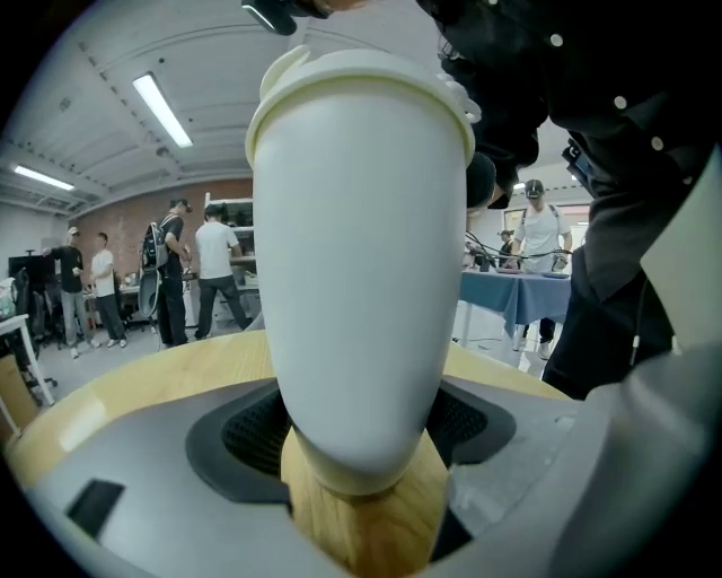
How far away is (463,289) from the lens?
138.8 cm

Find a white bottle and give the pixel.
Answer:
(359,260)

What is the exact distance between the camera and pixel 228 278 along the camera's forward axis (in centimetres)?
175.3

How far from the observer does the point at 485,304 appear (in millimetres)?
1084

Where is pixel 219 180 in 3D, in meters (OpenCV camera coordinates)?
(-2.514, -1.974, 2.216)

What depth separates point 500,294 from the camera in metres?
0.93

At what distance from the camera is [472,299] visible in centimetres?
125.4

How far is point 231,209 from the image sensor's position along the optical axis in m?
2.04

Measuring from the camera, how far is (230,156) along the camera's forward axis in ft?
6.75

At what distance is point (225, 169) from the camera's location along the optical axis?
221.9 centimetres
